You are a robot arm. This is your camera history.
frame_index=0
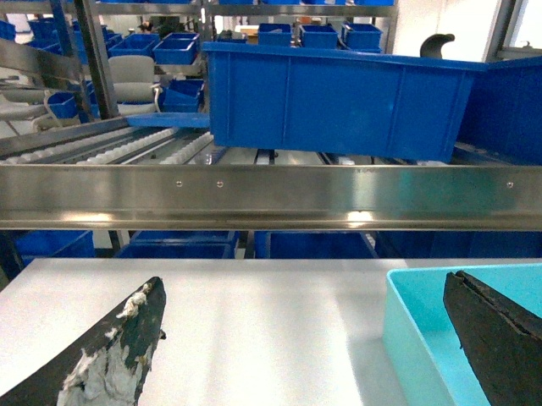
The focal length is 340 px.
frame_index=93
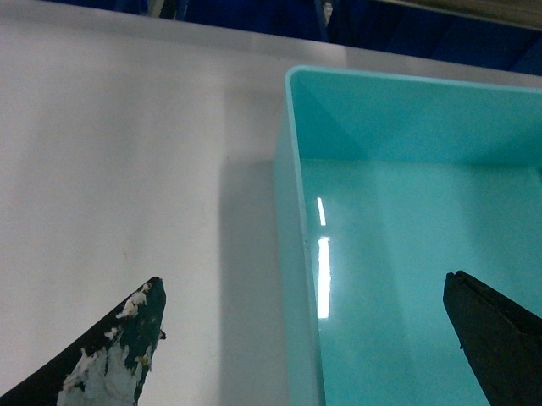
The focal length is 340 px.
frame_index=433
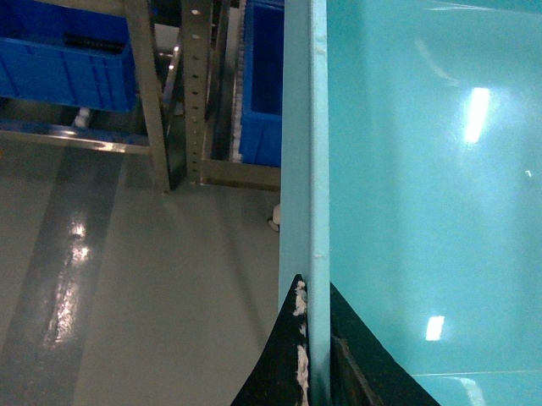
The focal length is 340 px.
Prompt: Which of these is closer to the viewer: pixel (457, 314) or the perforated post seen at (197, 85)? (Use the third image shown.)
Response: pixel (457, 314)

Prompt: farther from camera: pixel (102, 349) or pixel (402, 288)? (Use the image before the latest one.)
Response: pixel (402, 288)

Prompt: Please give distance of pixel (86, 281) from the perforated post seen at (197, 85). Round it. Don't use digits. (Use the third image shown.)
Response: twenty-three inches

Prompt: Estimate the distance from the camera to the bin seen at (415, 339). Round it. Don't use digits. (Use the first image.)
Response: twelve inches

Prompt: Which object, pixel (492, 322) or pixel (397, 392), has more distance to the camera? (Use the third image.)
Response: pixel (492, 322)

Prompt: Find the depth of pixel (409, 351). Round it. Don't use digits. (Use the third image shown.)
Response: seven inches

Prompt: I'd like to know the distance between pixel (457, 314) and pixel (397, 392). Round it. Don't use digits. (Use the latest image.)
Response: six inches

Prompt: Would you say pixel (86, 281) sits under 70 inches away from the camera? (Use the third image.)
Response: yes

